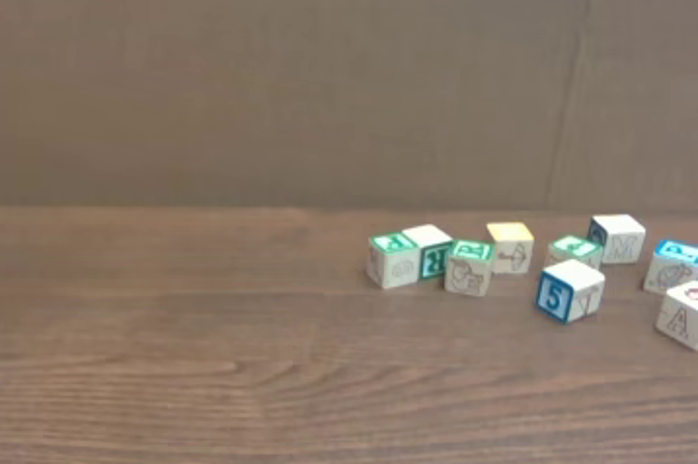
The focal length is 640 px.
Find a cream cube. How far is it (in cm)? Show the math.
Pixel: (511, 234)
Opposite edges: (510, 223), (510, 273)
Apparent size = 273 - 223 = 50 px
True size: about 3.9 cm
Depth = focal length * true size / apparent size = 640 * 3.9 / 50 = 49.9 cm
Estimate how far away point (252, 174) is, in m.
0.626
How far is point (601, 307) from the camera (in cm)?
45.1
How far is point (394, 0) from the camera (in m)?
0.527
